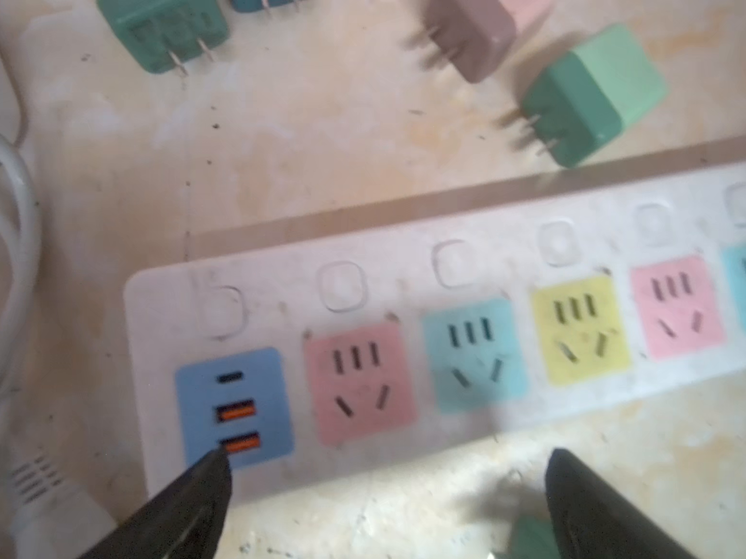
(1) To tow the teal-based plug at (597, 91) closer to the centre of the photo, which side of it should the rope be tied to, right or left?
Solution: left
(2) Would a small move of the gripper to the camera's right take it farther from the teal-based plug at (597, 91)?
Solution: no
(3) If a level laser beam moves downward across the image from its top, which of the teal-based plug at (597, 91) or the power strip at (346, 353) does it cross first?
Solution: the teal-based plug
